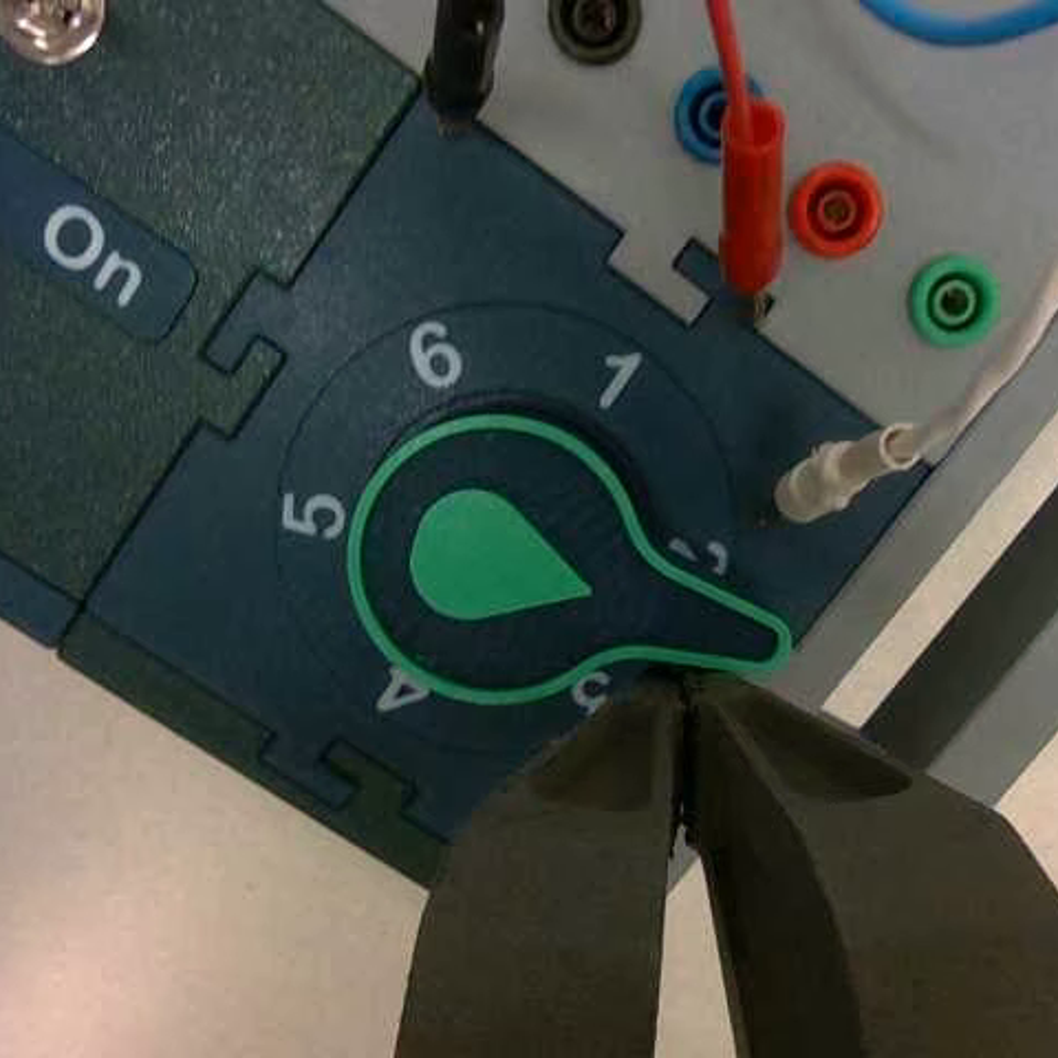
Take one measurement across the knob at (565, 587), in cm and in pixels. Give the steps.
True size ≈ 3.7 cm
Opposite edges: (543, 420), (578, 680)
Apparent size = √((578 - 543)² + (680 - 420)²) = 262 px
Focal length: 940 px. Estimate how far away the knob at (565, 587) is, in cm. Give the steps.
Depth = focal length · true size / apparent size = 940 · 3.7 / 262 = 13.3 cm
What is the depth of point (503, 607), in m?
0.131
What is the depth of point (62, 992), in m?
0.261
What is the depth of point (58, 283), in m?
0.141
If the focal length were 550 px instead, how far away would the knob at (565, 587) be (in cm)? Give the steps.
Depth = focal length · true size / apparent size = 550 · 3.7 / 262 = 7.8 cm
